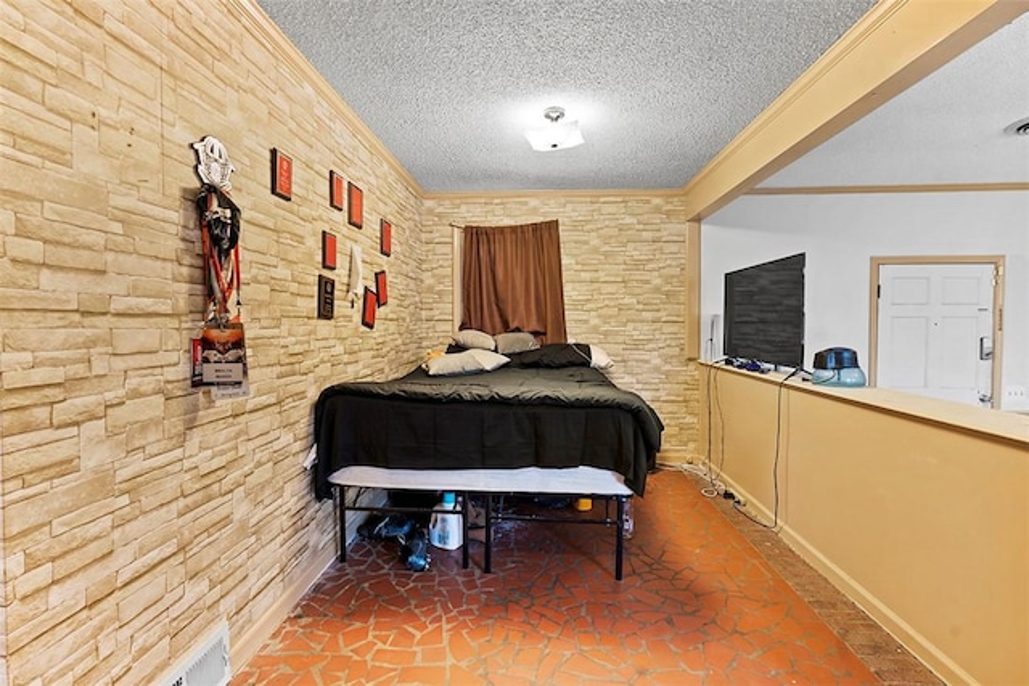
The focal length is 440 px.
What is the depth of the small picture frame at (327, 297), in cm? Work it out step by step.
Edges: (326, 276), (325, 320)
Actual span ~ 21.6 cm
Span in pixels = sqrt((326 - 325)**2 + (320 - 276)**2) = 44 px
Depth = focal length * actual span / span in pixels = 440 * 21.6 / 44 = 216.0 cm
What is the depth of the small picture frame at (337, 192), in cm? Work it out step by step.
Edges: (337, 172), (337, 210)
Actual span ~ 19.4 cm
Span in pixels = 210 - 172 = 38 px
Depth = focal length * actual span / span in pixels = 440 * 19.4 / 38 = 224.6 cm
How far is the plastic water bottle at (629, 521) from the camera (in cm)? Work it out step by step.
Edges: (627, 498), (629, 539)
Actual span ~ 24.2 cm
Span in pixels = sqrt((629 - 627)**2 + (539 - 498)**2) = 41 px
Depth = focal length * actual span / span in pixels = 440 * 24.2 / 41 = 259.7 cm
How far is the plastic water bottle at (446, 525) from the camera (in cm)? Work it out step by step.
Edges: (446, 492), (446, 550)
Actual span ~ 31.6 cm
Span in pixels = 550 - 492 = 58 px
Depth = focal length * actual span / span in pixels = 440 * 31.6 / 58 = 239.7 cm
